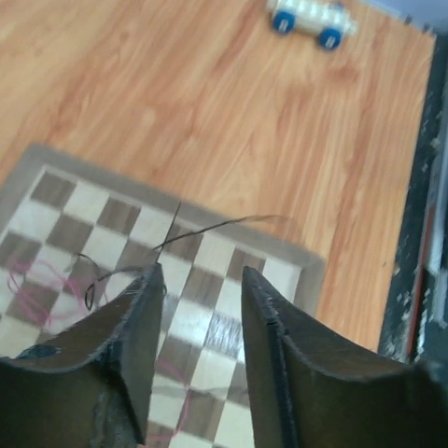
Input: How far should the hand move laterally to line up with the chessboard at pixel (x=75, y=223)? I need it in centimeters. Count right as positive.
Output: -10.6
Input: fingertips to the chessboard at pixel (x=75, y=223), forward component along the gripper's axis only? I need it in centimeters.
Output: 13.1
